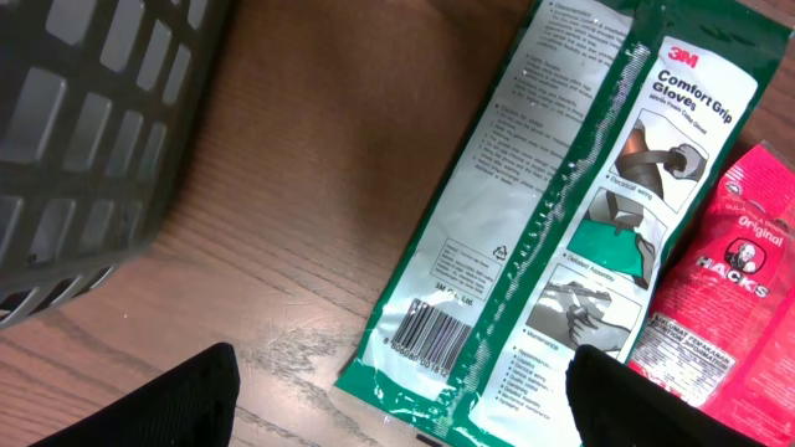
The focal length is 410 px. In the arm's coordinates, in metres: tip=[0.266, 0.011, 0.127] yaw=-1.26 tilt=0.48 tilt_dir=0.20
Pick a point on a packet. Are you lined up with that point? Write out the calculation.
Packet: at (555, 217)
Spot straight below the gripper: (385, 290)
Error right in the image ~ 0.092 m
Error up in the image ~ 0.041 m
Image right, in the arm's axes = (cos(yaw), sin(yaw)) = (cos(-1.26), sin(-1.26)) = (0.306, -0.952)
Image up, in the arm's axes = (-sin(yaw), cos(yaw)) = (0.952, 0.306)
Move = error right * image right + error up * image up = 0.092 * (0.306, -0.952) + 0.041 * (0.952, 0.306) = (0.067, -0.075) m
Goal = tip + move = (0.266, 0.011) + (0.067, -0.075) = (0.333, -0.064) m
Length of the move = sqrt(0.067**2 + (-0.075)**2) = 0.101 m
Lined up (within 0.02 m)? 0.101 >= 0.02, so no
